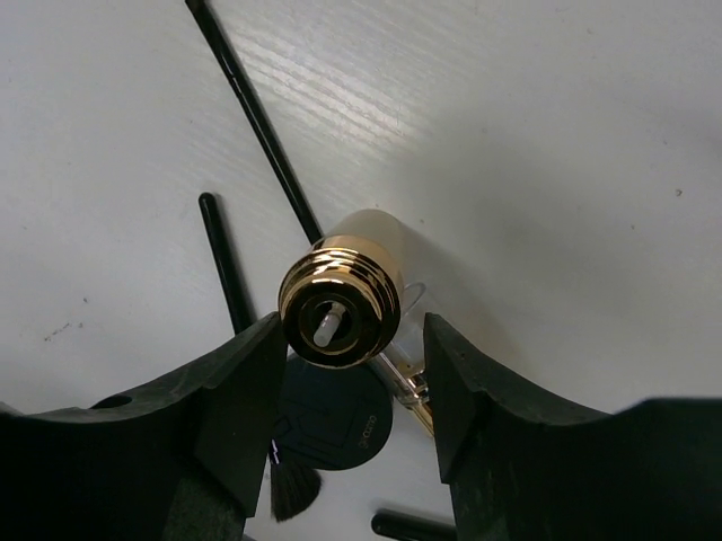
What's the range from the camera to pixel (551, 335)? Reply in plain English.
=> Estimated at 211 mm.
Nearer to camera: the lipstick @ (405, 390), or pixel (147, 524)? Reply in plain English.
=> Pretty sure it's pixel (147, 524).
How far away does pixel (610, 383) sit from the point where this was shot? Reply in plain English.
=> I'd say 213 mm.
What distance is pixel (412, 174) from the camera at? Reply in plain English.
=> 200 mm from the camera.
